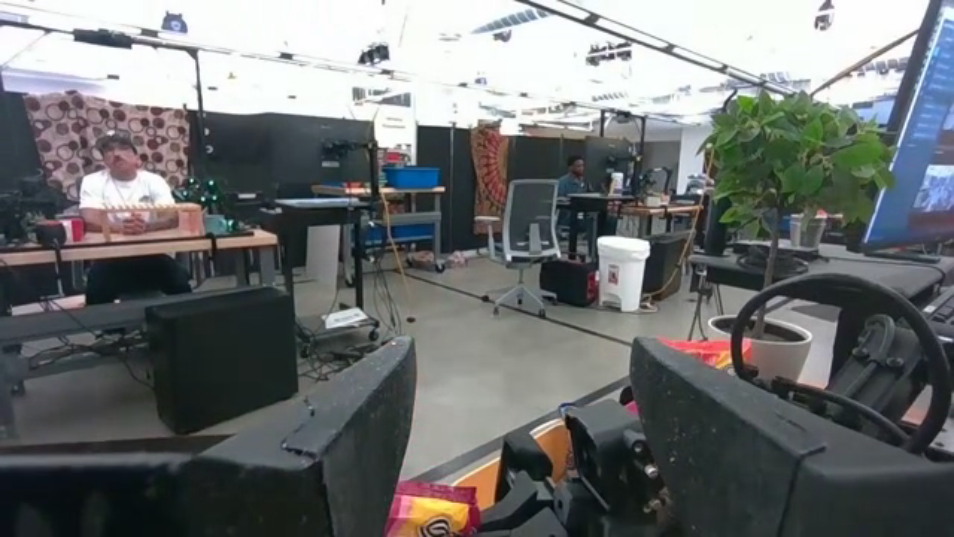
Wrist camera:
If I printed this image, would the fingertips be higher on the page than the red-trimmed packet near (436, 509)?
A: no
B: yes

B: yes

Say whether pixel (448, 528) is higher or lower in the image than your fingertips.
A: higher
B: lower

B: lower

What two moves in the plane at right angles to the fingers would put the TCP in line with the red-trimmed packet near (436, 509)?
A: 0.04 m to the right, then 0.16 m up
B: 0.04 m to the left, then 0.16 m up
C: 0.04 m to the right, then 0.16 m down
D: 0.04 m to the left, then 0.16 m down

D: 0.04 m to the left, then 0.16 m down

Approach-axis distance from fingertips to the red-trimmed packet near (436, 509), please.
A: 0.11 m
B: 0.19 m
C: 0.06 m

A: 0.11 m

